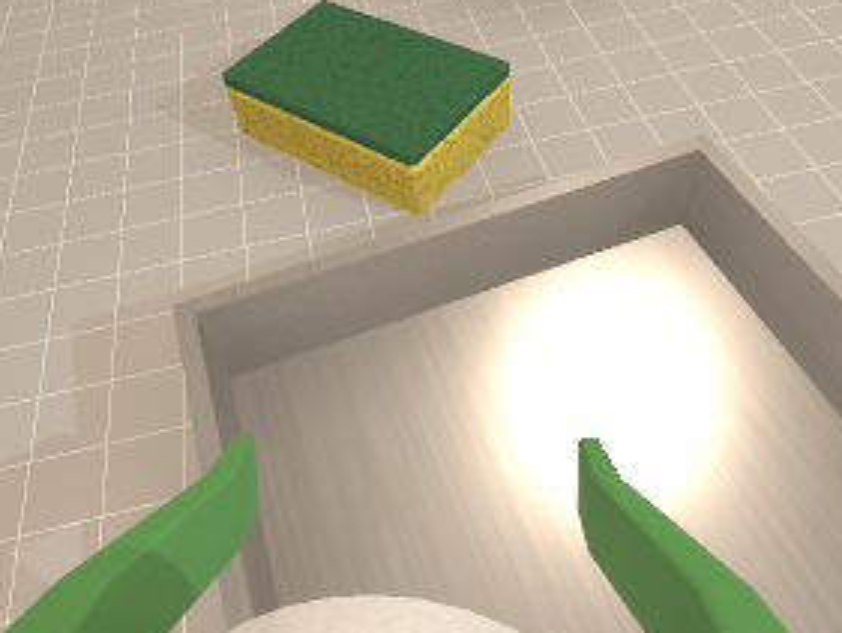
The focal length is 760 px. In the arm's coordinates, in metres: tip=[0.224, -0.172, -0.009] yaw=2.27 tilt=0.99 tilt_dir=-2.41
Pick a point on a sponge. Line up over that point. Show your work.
Sponge: pixel (373, 103)
Spot straight below the gripper: (430, 538)
Offset right in the picture ≈ -0.021 m
Offset up in the picture ≈ 0.149 m
Picture right, in the arm's axes = (cos(yaw), sin(yaw)) = (cos(2.27), sin(2.27)) = (-0.644, 0.765)
Picture up, in the arm's axes = (-sin(yaw), cos(yaw)) = (-0.765, -0.644)
Move = offset right × picture right + offset up × picture up = -0.021 × (-0.644, 0.765) + 0.149 × (-0.765, -0.644) = (-0.100, -0.112) m
Goal = tip + move = (0.224, -0.172) + (-0.100, -0.112) = (0.124, -0.284) m
Length of the move = √((-0.100)² + (-0.112)²) = 0.150 m
Already lined up (within 0.02 m)? 0.150 ≥ 0.02, so no
